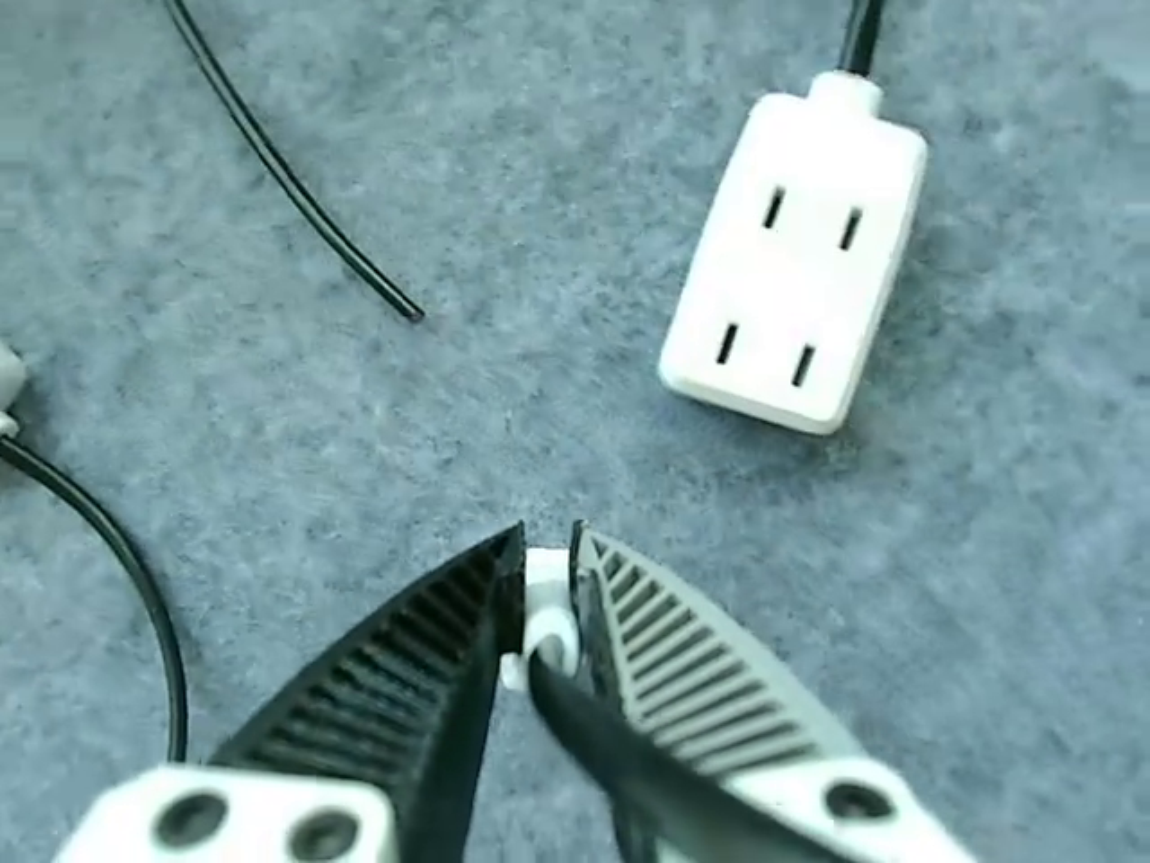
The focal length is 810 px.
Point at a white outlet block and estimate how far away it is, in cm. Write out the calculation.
Location: (791, 261)
Edge pixels: (746, 411), (858, 75)
Size in the image = sqrt((858 - 746)**2 + (411 - 75)**2) = 354 px
Physical size ~ 5.6 cm
Depth = focal length * physical size / size in the image = 810 * 5.6 / 354 = 12.8 cm
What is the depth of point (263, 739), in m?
0.083
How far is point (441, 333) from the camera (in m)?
0.159
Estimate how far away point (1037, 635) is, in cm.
13.6
